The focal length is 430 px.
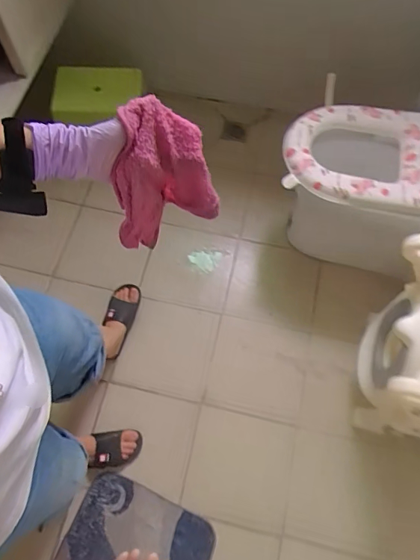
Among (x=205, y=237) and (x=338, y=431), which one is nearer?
(x=338, y=431)

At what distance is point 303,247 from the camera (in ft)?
4.90

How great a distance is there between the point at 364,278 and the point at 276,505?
2.539ft

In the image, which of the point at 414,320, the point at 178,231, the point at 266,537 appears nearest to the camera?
the point at 414,320

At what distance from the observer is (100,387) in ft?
4.24

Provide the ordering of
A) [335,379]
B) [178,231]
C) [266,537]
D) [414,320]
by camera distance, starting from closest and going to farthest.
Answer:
[414,320] < [266,537] < [335,379] < [178,231]

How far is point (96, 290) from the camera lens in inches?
55.78

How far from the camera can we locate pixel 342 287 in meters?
1.49

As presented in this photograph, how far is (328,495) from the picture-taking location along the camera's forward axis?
4.070 ft

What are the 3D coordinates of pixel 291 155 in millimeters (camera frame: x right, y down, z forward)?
(219, -334, 1143)

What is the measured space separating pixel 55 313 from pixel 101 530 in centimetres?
78.8

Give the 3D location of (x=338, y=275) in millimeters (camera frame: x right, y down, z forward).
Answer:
(450, -17, 1488)

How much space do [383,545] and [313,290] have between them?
30.34 inches

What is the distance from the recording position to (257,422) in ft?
4.28

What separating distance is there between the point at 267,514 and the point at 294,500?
0.280 ft

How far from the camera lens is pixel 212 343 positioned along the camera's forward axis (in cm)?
140.1

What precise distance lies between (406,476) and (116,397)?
889mm

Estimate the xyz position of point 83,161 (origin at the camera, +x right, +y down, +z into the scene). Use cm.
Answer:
(-14.4, -13.5, 48.6)

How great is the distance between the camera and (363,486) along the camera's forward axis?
49.56 inches

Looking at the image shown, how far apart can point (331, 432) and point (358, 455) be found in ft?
0.33

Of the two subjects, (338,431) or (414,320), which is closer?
(414,320)

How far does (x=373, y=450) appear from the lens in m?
1.28
